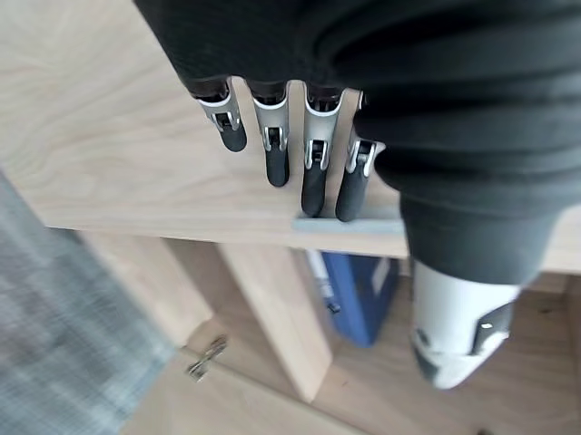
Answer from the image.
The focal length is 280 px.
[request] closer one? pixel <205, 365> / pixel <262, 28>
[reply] Between pixel <262, 28> and pixel <205, 365>, the nearer to the camera turns out to be pixel <262, 28>.
